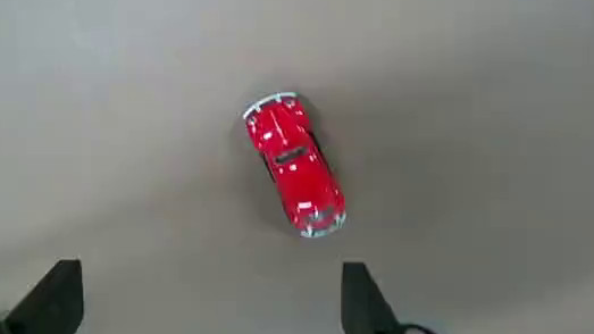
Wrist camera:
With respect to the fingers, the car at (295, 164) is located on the right.
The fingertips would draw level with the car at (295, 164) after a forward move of 17 cm.
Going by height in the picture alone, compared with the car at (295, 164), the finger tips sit lower.
